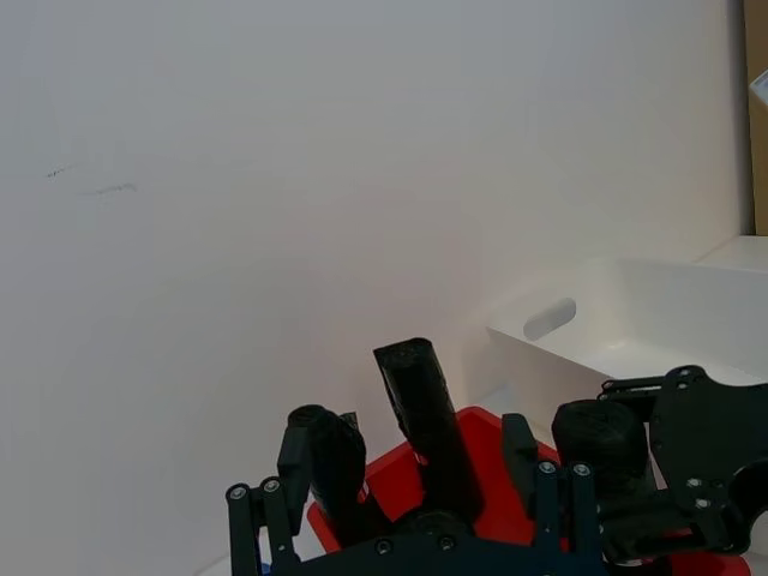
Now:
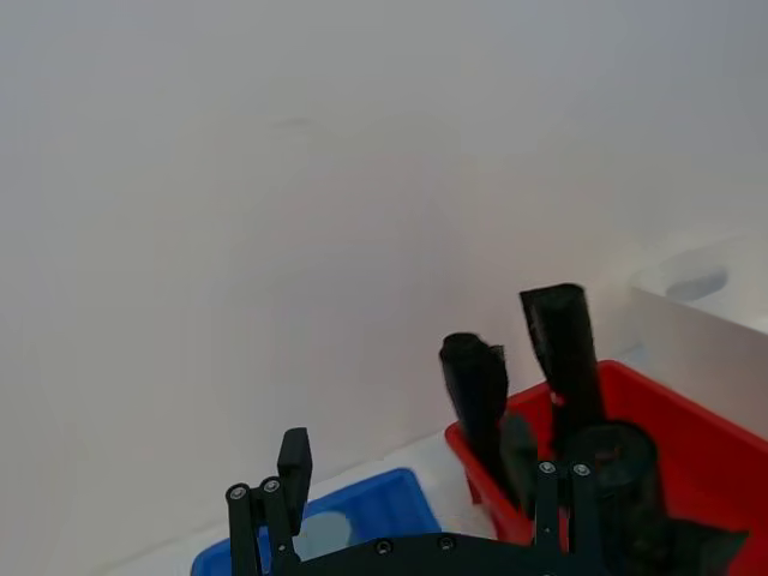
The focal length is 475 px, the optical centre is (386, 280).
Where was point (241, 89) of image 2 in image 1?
[43, 155]
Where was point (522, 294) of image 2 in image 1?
[376, 352]
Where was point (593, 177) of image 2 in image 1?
[443, 223]
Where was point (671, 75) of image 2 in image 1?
[503, 125]
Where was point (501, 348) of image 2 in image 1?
[353, 415]
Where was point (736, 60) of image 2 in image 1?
[557, 112]
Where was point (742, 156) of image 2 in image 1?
[575, 196]
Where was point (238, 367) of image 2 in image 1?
[64, 470]
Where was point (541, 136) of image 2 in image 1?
[388, 188]
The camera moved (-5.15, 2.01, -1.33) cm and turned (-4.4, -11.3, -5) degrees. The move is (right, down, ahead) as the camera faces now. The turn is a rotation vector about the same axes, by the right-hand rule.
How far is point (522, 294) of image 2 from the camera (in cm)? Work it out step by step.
Same point in image 1: (376, 352)
Lens distortion: small
With the camera's turn undone = (376, 352) rotated by (4.4, 11.3, 5) degrees = (465, 319)
Parallax in x = 465 - 522 = -57 px
Pixels from centre = 465 - 386 = 79 px
Depth = (focal length * move right - pixels from centre * move ahead) / parallax = (475 * (-5.15) - 79 * (-1.33)) / (-57) = (-2446.25 - (-105.07)) / (-57) = -2341.18 / (-57) = 41.1 cm
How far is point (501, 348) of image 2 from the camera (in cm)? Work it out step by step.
Same point in image 1: (353, 415)
Lens distortion: small
With the camera's turn undone = (353, 415) rotated by (4.4, 11.3, 5) degrees = (437, 377)
Parallax in x = 437 - 501 = -64 px
Pixels from centre = 437 - 386 = 51 px
Depth = (focal length * move right - pixels from centre * move ahead) / parallax = (475 * (-5.15) - 51 * (-1.33)) / (-64) = (-2446.25 - (-67.83)) / (-64) = -2378.42 / (-64) = 37.2 cm
